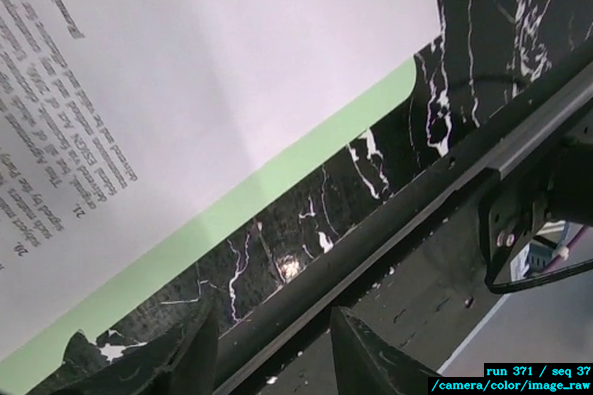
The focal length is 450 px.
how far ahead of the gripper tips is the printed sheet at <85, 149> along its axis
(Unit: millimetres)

40 millimeters forward.

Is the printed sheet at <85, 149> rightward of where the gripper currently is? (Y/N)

N

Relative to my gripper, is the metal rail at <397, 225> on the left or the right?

Confirmed: right.

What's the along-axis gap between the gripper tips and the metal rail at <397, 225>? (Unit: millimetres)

111 millimeters.

